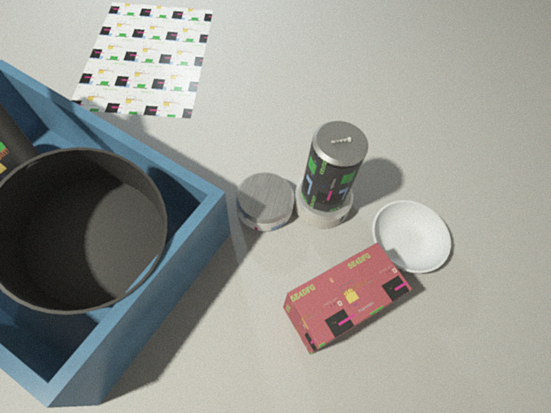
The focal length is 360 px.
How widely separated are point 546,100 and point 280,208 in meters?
0.576

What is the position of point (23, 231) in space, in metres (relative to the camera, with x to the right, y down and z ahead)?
(-0.295, 0.029, 0.425)

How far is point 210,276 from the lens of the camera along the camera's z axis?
19.57 inches

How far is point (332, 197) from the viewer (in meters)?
0.472

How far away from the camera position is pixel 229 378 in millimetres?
440

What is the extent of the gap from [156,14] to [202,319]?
62.7 centimetres

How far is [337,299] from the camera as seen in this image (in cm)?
41.4

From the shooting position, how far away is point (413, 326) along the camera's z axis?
0.480 metres

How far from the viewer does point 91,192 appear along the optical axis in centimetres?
46.0

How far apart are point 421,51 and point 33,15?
0.785m

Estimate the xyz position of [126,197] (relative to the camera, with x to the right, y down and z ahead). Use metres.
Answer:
(-0.193, -0.012, 0.470)

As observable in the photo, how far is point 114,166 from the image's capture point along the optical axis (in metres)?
0.419

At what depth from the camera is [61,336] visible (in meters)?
0.449

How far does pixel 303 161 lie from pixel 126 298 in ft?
1.136

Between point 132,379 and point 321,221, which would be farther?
point 321,221

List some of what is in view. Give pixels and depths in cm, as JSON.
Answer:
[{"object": "pot", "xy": [75, 226], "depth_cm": 44.6}, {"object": "can", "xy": [264, 201], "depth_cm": 51.6}, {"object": "box", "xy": [344, 297], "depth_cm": 41.6}]

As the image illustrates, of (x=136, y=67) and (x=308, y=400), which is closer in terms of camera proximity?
(x=308, y=400)

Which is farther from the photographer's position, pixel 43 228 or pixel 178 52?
pixel 178 52
